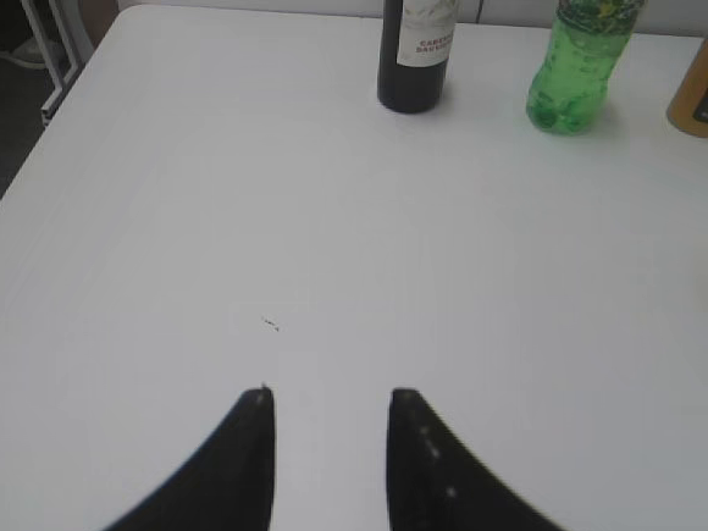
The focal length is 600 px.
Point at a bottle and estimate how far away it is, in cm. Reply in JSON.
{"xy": [592, 29], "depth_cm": 43.3}
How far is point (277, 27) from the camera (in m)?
0.590
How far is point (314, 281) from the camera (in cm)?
39.2
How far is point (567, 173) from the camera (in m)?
0.474
